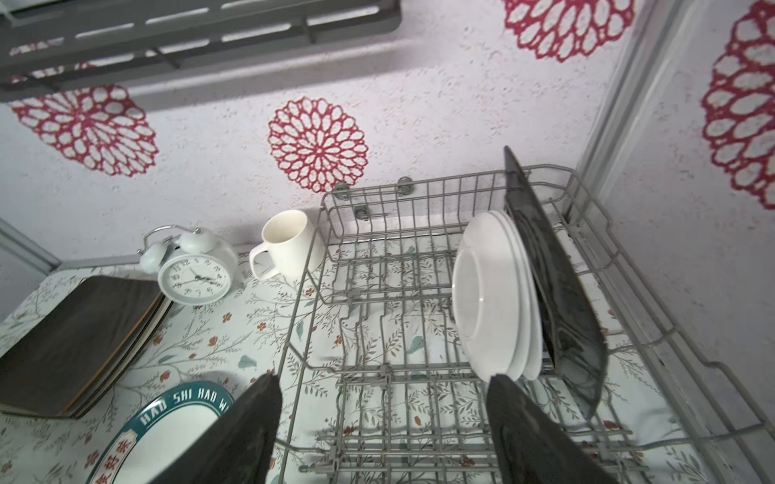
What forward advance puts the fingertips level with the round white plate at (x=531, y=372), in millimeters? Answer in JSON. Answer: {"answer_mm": 118}
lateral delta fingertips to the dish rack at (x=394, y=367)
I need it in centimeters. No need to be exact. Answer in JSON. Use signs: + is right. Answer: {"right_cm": 1}
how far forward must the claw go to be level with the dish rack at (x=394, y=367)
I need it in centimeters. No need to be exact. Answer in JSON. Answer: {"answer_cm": 20}
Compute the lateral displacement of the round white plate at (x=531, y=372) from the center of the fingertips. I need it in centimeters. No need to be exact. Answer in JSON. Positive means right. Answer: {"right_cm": 14}
